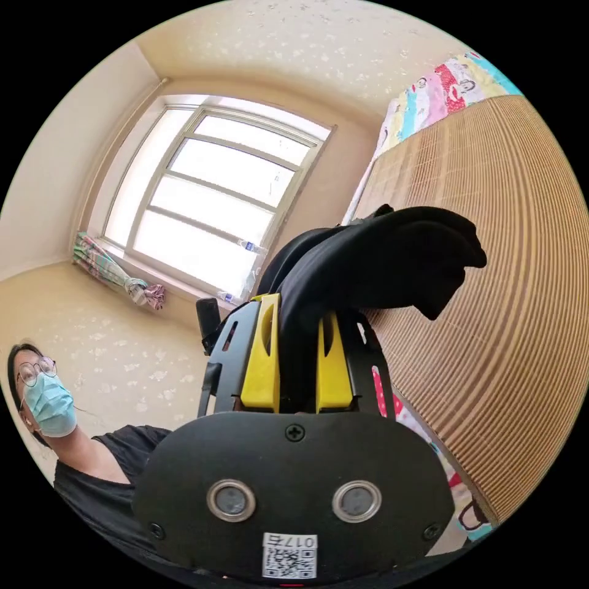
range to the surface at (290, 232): 119 cm
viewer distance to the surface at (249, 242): 125 cm
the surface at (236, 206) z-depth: 124 cm
